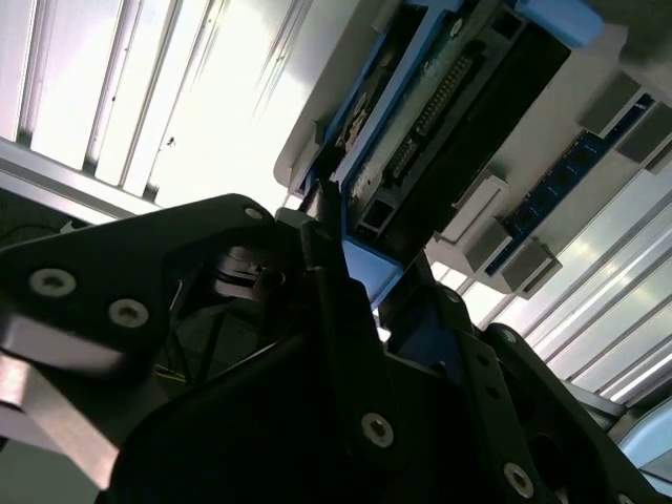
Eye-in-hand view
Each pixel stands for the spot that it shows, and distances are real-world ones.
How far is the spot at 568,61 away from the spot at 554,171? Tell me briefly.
Around 6.5 cm, point to point.

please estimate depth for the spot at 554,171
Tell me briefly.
Roughly 26.4 cm from the viewpoint.

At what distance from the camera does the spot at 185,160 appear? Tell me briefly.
Around 27.1 cm.

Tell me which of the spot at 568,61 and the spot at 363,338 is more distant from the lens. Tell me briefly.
The spot at 568,61 is the farther one.

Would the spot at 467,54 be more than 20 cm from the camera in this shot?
Nope.

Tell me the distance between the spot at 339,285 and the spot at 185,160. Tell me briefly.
Somewhere around 21.4 cm.

